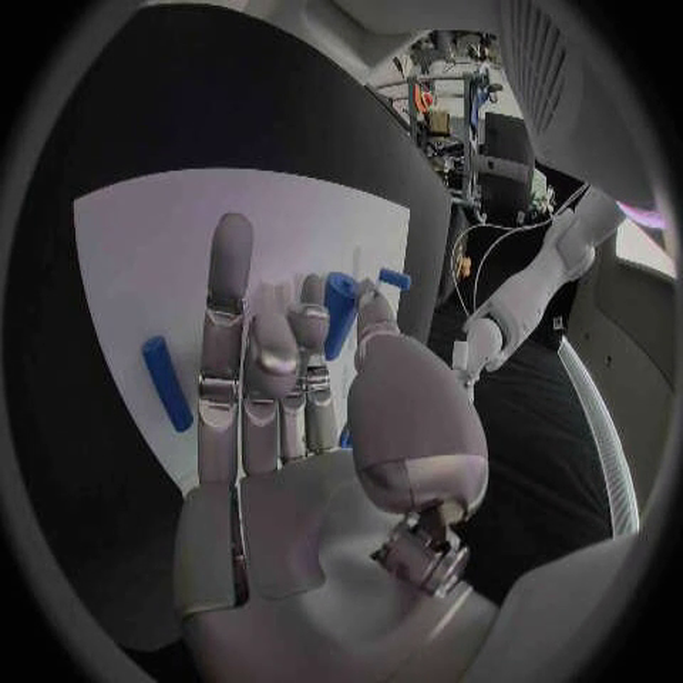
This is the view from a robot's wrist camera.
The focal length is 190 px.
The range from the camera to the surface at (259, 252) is 127 millimeters.
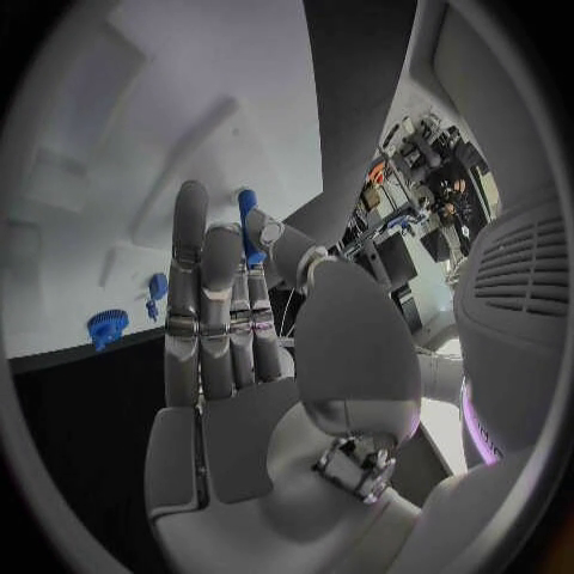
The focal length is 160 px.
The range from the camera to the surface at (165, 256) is 137 millimeters.
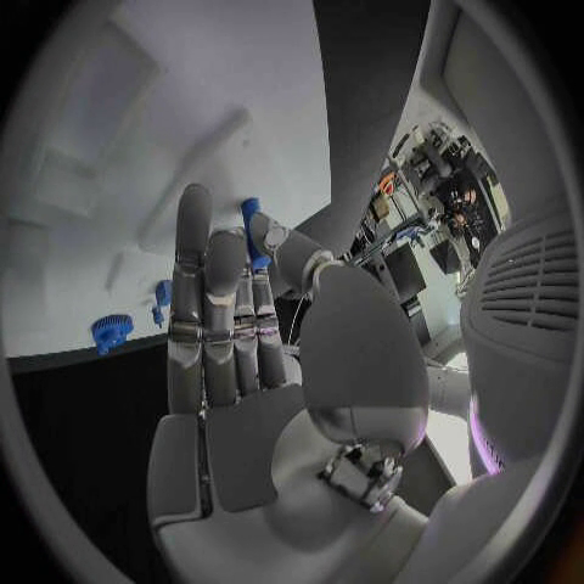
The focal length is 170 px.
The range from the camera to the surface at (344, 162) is 155 millimeters.
